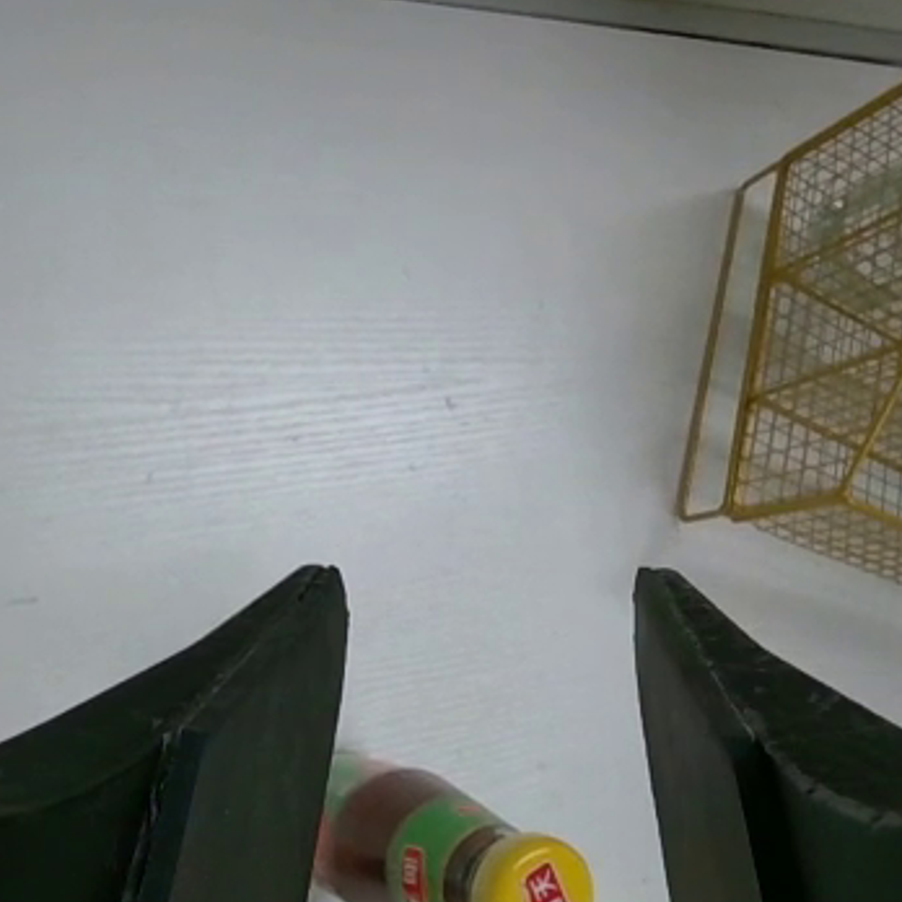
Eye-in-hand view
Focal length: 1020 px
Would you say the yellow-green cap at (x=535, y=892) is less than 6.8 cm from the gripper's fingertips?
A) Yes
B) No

B)

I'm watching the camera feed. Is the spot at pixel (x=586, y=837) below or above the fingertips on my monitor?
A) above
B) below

B)

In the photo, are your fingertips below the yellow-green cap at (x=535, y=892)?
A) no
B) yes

A)

